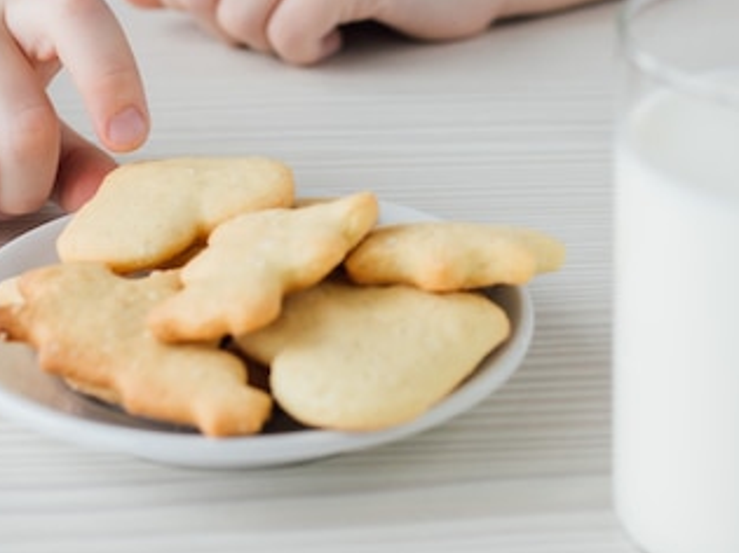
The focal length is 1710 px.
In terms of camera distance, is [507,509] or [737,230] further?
[507,509]

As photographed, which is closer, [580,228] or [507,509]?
[507,509]

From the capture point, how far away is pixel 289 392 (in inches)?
19.7

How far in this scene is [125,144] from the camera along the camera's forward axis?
2.29 ft

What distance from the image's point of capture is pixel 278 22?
85 centimetres

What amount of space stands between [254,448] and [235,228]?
0.33 ft

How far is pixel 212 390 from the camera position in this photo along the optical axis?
498mm

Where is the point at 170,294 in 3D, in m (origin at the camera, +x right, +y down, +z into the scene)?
(-0.06, 0.01, 0.55)

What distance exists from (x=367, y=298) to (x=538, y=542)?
10 cm

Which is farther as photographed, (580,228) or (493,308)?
(580,228)

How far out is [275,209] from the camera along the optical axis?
0.59 meters

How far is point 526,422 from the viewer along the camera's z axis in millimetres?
563

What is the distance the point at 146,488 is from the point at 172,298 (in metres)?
0.06

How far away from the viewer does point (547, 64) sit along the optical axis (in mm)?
865

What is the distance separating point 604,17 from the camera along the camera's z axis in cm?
92

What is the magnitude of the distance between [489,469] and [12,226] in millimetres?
275

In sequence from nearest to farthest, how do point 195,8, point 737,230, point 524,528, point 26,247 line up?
point 737,230 < point 524,528 < point 26,247 < point 195,8

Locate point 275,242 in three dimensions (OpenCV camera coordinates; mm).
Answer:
(-30, -11, 545)

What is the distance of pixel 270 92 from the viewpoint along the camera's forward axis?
0.84 meters

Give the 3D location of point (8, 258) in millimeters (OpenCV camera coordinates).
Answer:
(-131, -6, 624)

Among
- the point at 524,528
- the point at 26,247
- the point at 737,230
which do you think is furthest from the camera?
the point at 26,247

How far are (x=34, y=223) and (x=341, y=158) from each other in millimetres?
139

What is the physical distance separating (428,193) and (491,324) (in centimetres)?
20
